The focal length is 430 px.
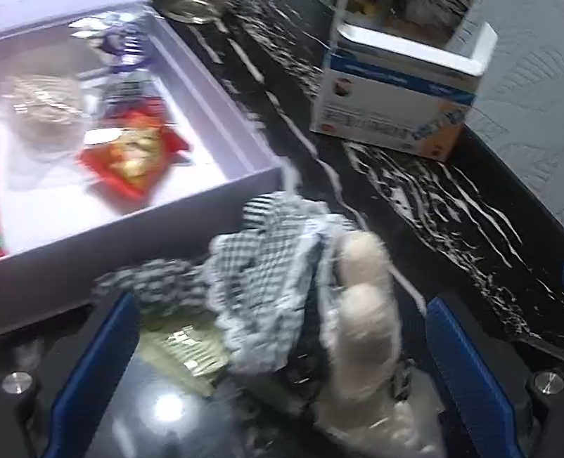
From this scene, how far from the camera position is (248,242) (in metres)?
0.190

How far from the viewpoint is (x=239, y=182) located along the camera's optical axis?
0.714 feet

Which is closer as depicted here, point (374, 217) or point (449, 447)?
point (449, 447)

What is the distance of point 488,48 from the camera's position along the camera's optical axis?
0.904 ft

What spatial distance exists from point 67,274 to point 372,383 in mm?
148

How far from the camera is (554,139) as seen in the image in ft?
1.645

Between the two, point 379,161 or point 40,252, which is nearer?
point 40,252

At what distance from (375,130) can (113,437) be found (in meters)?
0.279

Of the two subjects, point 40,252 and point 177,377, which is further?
point 177,377

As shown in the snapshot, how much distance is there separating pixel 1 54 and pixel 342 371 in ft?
1.104

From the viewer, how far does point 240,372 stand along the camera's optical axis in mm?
155

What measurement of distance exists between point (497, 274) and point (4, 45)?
41.6 centimetres

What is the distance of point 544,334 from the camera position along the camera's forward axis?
253 millimetres

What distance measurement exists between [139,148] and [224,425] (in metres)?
0.167

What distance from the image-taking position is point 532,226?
318 millimetres

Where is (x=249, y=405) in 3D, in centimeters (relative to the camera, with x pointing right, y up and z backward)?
(-1.6, -8.9, -20.3)

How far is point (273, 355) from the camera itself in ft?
0.487

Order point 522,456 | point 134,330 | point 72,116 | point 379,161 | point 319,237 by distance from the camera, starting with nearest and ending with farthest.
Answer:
point 522,456, point 134,330, point 319,237, point 72,116, point 379,161

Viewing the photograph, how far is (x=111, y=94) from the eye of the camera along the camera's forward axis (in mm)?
285

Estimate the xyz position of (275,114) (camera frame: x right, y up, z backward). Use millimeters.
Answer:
(-5, 94, -349)

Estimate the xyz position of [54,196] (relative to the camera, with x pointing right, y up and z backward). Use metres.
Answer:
(-0.148, 0.018, -0.253)

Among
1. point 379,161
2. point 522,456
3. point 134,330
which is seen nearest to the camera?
point 522,456

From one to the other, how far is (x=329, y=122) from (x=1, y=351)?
27.9 cm
